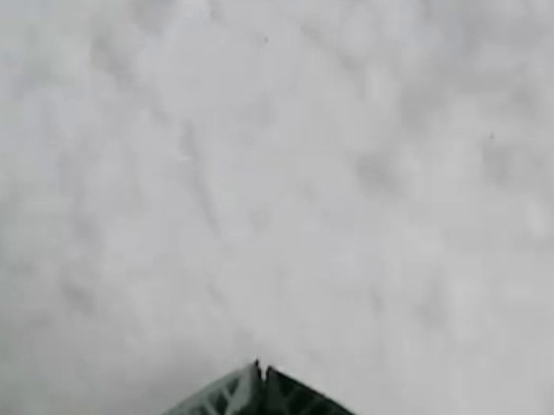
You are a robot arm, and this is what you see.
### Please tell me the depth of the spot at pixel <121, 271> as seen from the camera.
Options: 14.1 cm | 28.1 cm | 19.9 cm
14.1 cm

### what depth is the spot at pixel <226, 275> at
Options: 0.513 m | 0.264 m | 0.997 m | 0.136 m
0.136 m

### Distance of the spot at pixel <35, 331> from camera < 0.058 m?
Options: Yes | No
No

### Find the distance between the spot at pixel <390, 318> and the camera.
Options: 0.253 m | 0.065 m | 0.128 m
0.128 m

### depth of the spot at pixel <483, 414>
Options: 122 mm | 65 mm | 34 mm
122 mm

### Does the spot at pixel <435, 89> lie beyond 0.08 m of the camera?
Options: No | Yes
Yes

